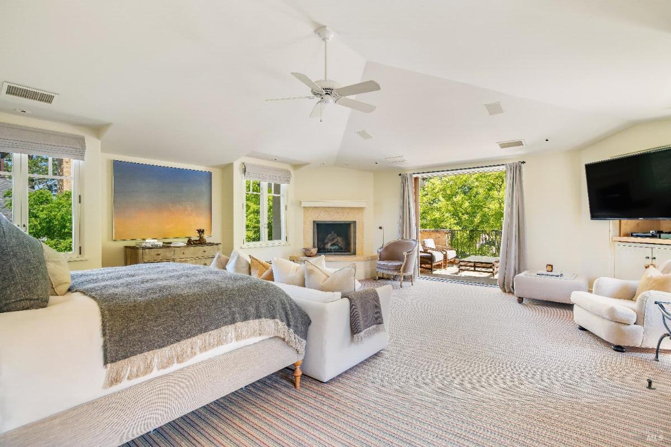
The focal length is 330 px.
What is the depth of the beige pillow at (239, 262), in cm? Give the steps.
Endpoints: (237, 250), (237, 273)
Real size ~ 23.4 cm
Apparent size = 273 - 250 = 23 px
Distance from the camera = focal length * real size / apparent size = 330 * 23.4 / 23 = 335.7 cm
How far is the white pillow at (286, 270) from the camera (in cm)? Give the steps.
Endpoints: (272, 272), (304, 272)
Real size ~ 29.7 cm
Apparent size = 304 - 272 = 32 px
Distance from the camera = focal length * real size / apparent size = 330 * 29.7 / 32 = 306.3 cm
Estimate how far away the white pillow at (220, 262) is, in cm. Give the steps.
Endpoints: (221, 252), (215, 268)
Real size ~ 19.0 cm
Apparent size = sqrt((221 - 215)**2 + (268 - 252)**2) = 17 px
Distance from the camera = focal length * real size / apparent size = 330 * 19.0 / 17 = 368.8 cm
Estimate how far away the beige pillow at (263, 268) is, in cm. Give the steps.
Endpoints: (249, 255), (273, 280)
Real size ~ 35.1 cm
Apparent size = sqrt((273 - 249)**2 + (280 - 255)**2) = 35 px
Distance from the camera = focal length * real size / apparent size = 330 * 35.1 / 35 = 330.9 cm
